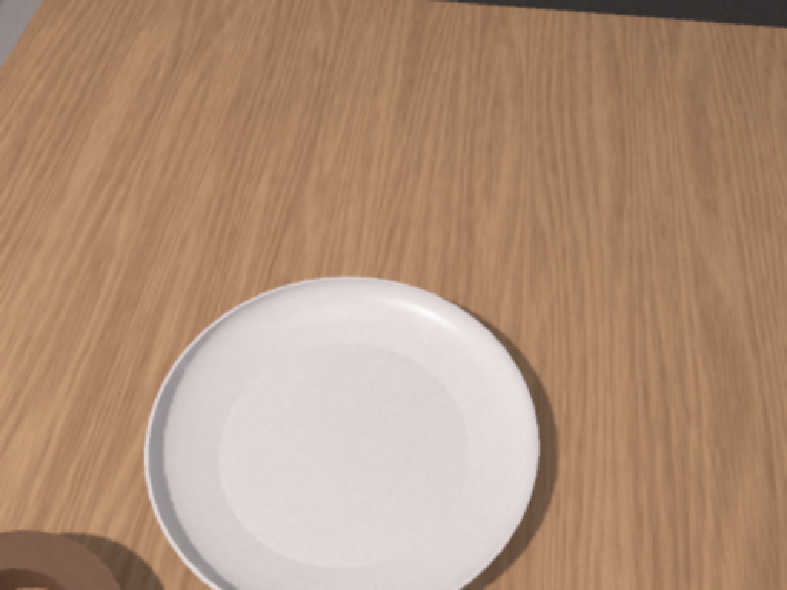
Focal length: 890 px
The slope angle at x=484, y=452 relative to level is 14 deg.
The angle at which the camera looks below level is 52 deg.
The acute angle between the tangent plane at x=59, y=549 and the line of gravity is 90 deg.
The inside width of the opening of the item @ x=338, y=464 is 18.7 cm.
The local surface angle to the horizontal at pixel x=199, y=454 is 14 deg.
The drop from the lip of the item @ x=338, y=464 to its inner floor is 1.8 cm.
